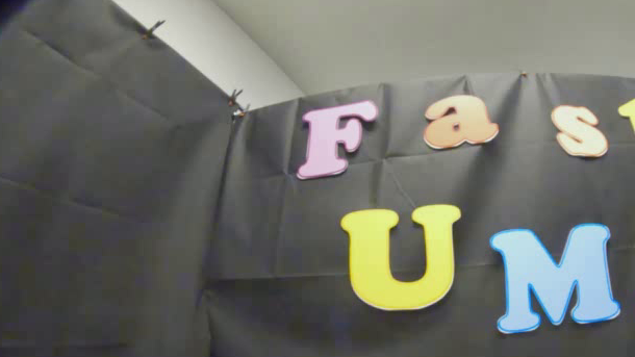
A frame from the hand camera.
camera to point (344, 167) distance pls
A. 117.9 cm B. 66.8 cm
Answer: A
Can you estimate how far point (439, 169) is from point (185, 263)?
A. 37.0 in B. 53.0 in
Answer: A
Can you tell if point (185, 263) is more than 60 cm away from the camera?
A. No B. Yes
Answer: B
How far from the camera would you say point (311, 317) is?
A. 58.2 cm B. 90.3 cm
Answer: B
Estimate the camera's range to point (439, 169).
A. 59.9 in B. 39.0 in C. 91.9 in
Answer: B
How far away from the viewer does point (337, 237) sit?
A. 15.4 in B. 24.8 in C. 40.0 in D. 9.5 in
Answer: C
